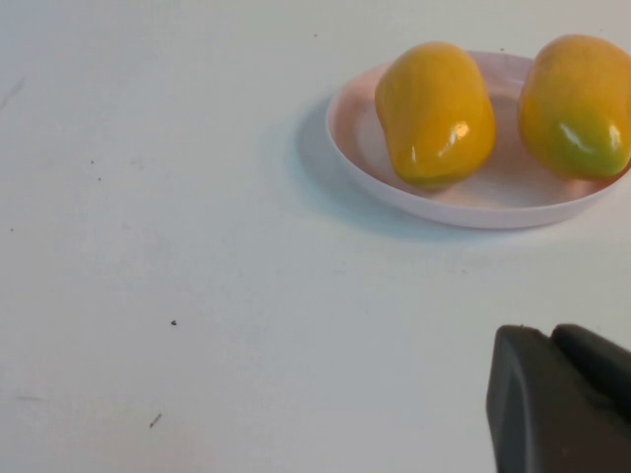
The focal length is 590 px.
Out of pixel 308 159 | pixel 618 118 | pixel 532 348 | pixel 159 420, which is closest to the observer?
pixel 532 348

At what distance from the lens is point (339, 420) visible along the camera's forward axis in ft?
0.798

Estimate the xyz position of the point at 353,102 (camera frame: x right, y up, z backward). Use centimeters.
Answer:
(2.8, 9.5, -39.9)

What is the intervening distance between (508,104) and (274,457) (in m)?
0.288

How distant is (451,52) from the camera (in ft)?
1.090

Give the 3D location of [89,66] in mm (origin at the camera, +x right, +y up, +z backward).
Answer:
(-181, 146, -490)

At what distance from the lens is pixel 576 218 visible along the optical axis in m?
0.325

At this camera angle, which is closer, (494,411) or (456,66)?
(494,411)

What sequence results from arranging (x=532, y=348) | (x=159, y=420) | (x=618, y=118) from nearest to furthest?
1. (x=532, y=348)
2. (x=159, y=420)
3. (x=618, y=118)

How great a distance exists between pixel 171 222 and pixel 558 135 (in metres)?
0.214

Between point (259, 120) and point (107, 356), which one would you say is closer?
point (107, 356)

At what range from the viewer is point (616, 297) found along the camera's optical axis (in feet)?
0.928

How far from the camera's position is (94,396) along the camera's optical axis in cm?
25.7

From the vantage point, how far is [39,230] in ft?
1.119

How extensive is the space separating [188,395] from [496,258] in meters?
0.166

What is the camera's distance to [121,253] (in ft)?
1.059

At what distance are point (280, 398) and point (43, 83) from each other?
0.353m

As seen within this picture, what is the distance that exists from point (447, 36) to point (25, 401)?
0.411 meters

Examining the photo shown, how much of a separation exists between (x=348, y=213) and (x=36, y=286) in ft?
0.556

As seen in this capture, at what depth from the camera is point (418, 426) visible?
0.240 meters

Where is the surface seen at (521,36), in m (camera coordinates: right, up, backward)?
(0.169, 0.168, -0.486)

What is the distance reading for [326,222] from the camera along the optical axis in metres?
0.333

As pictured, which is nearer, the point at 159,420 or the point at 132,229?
the point at 159,420
